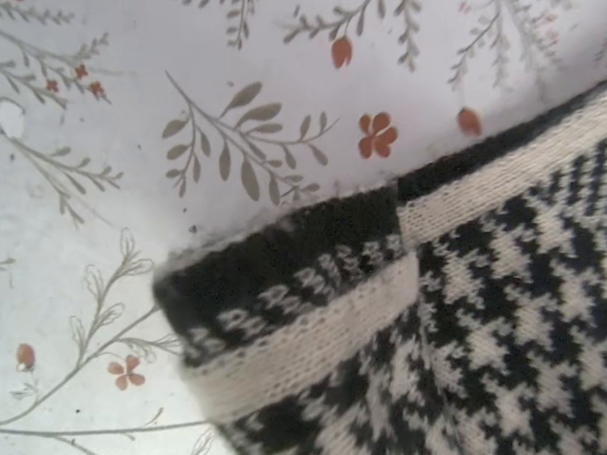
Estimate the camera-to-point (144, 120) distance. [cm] 17.6 cm
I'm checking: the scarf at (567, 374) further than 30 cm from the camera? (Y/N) N
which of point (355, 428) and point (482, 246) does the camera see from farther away Point (482, 246)
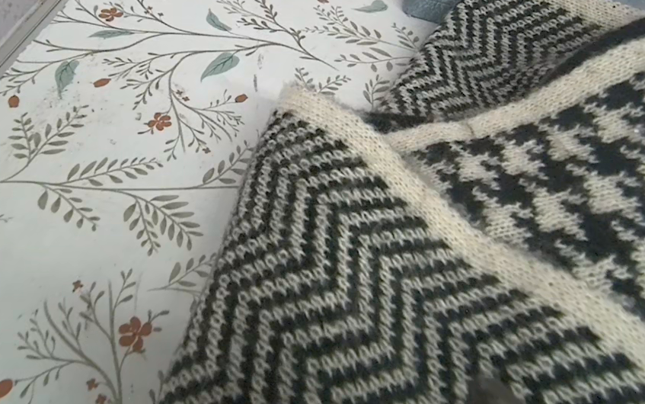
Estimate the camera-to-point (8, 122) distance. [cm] 25.0 cm
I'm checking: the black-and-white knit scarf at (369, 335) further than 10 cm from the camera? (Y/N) Y
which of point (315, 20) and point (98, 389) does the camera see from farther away Point (315, 20)
